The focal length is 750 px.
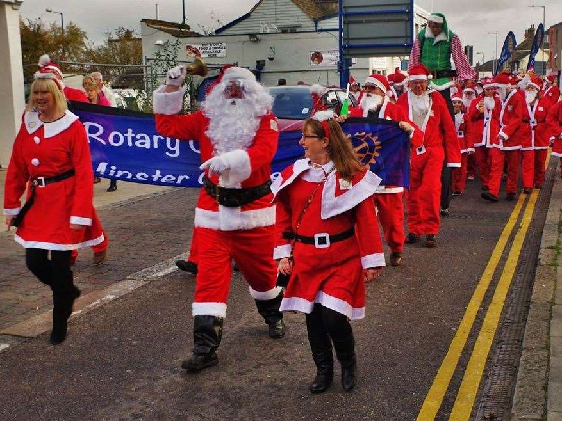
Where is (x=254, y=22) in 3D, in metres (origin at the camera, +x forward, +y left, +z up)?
(42.62, 1.53, 10.73)

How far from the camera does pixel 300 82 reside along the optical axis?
600 inches

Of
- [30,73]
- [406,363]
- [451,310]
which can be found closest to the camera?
[406,363]

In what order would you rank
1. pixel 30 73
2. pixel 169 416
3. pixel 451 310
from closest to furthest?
pixel 169 416 < pixel 451 310 < pixel 30 73

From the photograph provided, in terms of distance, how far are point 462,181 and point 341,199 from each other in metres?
9.08

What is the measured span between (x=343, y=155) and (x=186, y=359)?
5.82ft

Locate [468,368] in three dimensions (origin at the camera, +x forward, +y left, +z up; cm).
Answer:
(482, -121, -102)

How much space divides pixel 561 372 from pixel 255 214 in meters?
2.13

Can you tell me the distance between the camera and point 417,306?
6248 millimetres

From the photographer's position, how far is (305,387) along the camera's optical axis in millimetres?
4545

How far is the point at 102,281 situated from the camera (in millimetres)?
7119

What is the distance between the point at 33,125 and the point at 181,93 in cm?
108

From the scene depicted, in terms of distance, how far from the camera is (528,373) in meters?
4.40

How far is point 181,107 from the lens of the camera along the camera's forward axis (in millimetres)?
5259

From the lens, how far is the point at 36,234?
5.15m

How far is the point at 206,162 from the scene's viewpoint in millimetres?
4745

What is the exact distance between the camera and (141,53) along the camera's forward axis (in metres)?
41.3

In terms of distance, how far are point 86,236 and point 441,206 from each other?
243 inches

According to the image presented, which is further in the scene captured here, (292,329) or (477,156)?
(477,156)

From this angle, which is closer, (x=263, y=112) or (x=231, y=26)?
(x=263, y=112)

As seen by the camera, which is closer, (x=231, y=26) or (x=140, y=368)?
(x=140, y=368)

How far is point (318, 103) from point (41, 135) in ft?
11.4

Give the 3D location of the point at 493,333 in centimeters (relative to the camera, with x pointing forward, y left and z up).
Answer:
(548, -157, -91)
